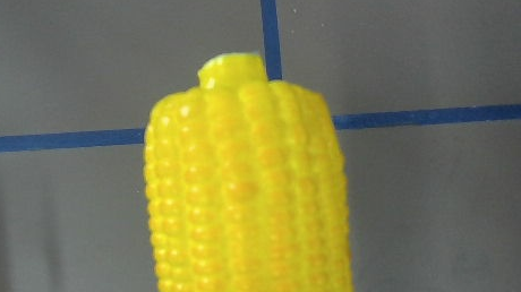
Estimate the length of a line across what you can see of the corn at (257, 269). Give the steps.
True size ≈ 4.6 cm
Edges: (157, 275), (348, 264)
Size in pixels = √((348 - 157)² + (275 - 264)²) = 191 px
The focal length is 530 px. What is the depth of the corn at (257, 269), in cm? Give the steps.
Depth = focal length × true size / size in pixels = 530 × 4.6 / 191 = 12.8 cm
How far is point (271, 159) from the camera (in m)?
0.117
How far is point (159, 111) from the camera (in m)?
0.129
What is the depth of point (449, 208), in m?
0.335
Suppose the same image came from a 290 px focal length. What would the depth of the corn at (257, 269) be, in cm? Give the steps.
Depth = focal length × true size / size in pixels = 290 × 4.6 / 191 = 7.0 cm
